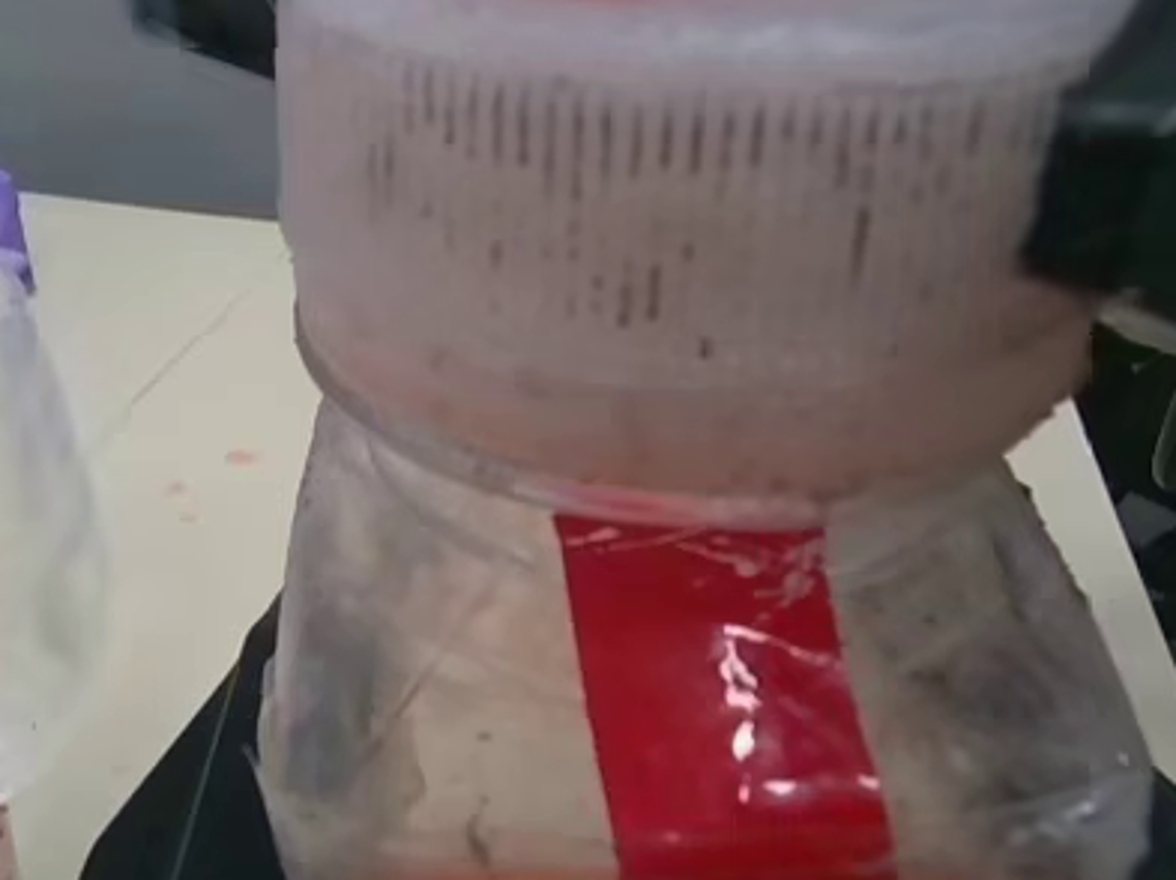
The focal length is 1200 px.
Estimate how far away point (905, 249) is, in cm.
5.5
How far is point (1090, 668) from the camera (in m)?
0.064
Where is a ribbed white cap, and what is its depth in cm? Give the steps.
Pixel: (677, 231)
Edges: (284, 167), (1032, 201)
Apparent size = √((1032 - 284)² + (201 - 167)²) = 749 px
True size ≈ 3.6 cm
Depth = focal length · true size / apparent size = 1200 · 3.6 / 749 = 5.8 cm
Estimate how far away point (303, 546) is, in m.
0.067
